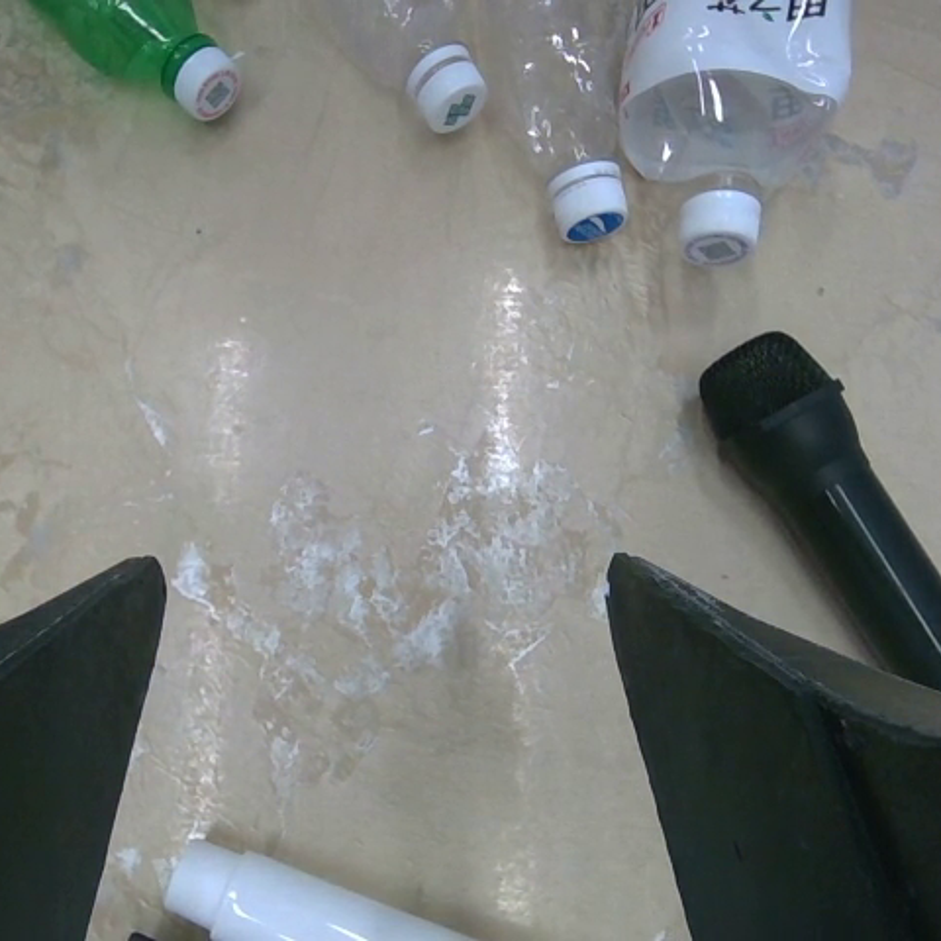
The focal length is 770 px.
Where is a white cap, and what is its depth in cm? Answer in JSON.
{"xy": [445, 87], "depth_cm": 32.5}
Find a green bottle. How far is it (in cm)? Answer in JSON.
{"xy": [142, 40], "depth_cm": 34.3}
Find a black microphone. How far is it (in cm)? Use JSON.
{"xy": [777, 412], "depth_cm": 28.2}
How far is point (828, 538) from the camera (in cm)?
28.9
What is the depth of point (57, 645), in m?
0.10
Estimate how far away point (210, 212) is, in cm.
36.1
